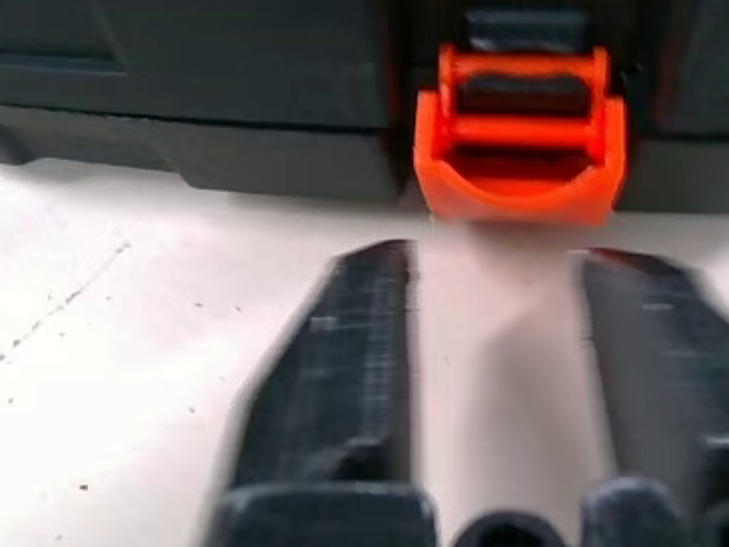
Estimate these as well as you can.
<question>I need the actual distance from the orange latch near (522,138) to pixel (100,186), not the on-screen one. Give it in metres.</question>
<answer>Approximately 0.093 m.</answer>
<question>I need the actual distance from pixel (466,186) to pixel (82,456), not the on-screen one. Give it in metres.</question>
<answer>Approximately 0.078 m.</answer>
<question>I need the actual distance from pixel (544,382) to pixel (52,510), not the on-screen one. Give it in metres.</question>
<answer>Approximately 0.081 m.</answer>
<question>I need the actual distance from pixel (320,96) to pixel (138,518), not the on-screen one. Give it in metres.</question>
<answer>Approximately 0.072 m.</answer>
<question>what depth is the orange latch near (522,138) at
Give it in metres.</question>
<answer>Approximately 0.106 m.</answer>
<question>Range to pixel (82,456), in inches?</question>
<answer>Approximately 5.3 in.</answer>
